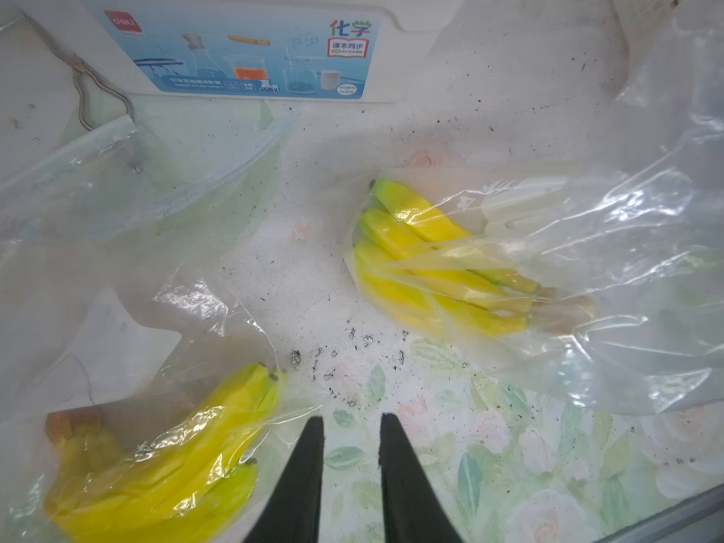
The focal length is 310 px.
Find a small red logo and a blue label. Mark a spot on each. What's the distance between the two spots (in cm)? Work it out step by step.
Small red logo: at (121, 19), depth ≈ 19.3 cm
Blue label: at (236, 50), depth ≈ 22.2 cm
Gap across the image ≈ 6.2 cm
Depth gap = 22.2 − 19.3 = 2.9 cm
Distance = √(gap across the image² + depth gap²) = √(6.2² + 2.9²) = 6.8 cm
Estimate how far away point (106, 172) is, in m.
0.276
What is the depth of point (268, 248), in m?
0.287
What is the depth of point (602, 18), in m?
0.348
